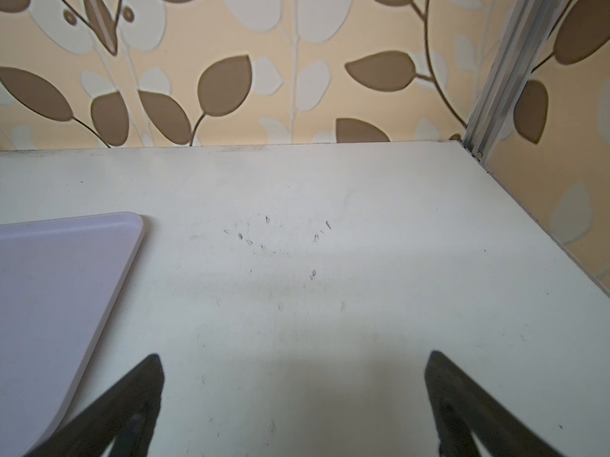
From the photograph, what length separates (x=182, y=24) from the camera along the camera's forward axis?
362mm

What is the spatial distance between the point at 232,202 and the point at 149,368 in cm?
26.1

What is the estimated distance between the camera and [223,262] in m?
0.255

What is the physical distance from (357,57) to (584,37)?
0.824 feet

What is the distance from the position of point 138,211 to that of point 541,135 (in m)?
0.504

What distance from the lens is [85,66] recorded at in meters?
0.388

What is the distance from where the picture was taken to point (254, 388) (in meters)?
0.176

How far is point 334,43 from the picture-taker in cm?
39.1

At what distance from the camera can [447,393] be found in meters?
0.086

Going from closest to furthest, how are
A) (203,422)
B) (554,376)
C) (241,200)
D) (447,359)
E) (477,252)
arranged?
1. (447,359)
2. (203,422)
3. (554,376)
4. (477,252)
5. (241,200)

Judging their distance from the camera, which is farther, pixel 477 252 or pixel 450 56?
pixel 450 56

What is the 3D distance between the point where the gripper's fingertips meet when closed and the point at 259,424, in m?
0.096

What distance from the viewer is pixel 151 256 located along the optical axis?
261mm

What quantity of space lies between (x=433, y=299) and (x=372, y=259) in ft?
0.198

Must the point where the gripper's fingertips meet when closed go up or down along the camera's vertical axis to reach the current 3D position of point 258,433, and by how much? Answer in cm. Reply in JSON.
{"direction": "down", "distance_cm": 6.9}

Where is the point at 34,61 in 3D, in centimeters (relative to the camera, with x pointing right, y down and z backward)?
(-43.7, -25.2, -37.9)

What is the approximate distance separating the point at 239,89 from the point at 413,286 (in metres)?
0.385

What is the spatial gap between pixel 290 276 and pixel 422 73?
382 millimetres

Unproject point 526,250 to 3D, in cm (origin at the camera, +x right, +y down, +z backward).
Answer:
(22.2, 2.0, -27.4)

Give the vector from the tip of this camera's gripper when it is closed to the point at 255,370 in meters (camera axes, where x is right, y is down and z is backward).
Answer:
(-0.030, 0.047, -0.088)

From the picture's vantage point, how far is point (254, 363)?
188 mm

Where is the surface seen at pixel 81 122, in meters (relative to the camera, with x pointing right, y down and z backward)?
(-0.414, -0.183, -0.442)

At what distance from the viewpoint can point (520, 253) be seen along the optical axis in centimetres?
27.0

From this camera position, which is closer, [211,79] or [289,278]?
[289,278]

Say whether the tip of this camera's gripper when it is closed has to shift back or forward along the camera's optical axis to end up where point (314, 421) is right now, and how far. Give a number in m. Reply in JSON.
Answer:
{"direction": "forward", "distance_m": 0.068}

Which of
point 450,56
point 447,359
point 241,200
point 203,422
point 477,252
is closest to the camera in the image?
point 447,359

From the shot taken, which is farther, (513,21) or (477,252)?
(513,21)
